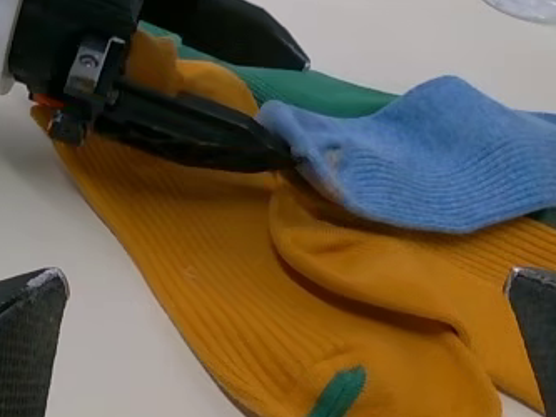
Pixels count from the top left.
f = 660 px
<question>Give an estimate of the distance between point (104, 189) and the yellow socks located at (356, 327).</question>
<answer>4.1 inches.</answer>
<question>Please compute the straight-line distance between point (147, 312) and point (361, 344).</question>
<answer>2.6 inches.</answer>
<question>Distance of point (361, 344) from camera < 3 inches? Answer yes or no.</question>
<answer>No.</answer>
<question>What's the distance from my viewpoint to the yellow socks located at (356, 327)?</question>
<answer>8.0 inches.</answer>
